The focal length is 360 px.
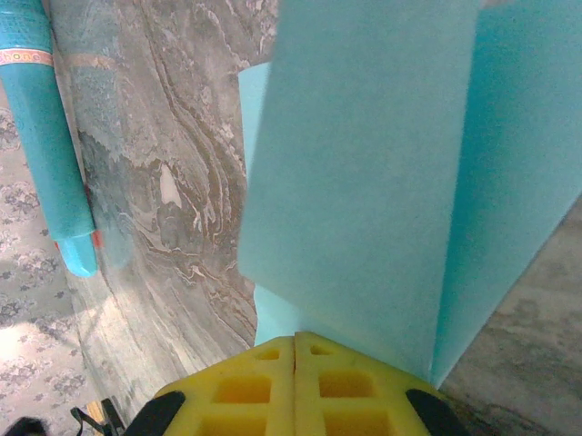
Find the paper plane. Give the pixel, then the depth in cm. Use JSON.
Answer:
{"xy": [364, 182], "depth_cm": 6.8}

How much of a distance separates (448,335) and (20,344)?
0.744 metres

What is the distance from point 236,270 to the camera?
11.8cm

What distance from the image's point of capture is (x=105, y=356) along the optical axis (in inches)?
16.75

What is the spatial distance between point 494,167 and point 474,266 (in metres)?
0.016

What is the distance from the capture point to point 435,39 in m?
0.053

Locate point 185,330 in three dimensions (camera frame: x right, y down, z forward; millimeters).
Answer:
(-52, 55, 173)

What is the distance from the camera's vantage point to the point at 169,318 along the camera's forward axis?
0.187 m

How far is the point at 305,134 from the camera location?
78mm

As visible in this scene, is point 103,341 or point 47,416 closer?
point 103,341

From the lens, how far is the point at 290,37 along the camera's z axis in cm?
7.7

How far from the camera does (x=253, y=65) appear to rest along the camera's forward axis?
8.9 cm

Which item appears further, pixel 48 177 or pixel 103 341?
pixel 103 341

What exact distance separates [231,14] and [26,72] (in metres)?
0.241

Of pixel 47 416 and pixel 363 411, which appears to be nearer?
pixel 363 411

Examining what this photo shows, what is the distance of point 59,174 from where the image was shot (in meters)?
0.269

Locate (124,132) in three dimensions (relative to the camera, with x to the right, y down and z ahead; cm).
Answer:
(-8.7, -4.5, 18.2)

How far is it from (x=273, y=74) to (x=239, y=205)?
40mm
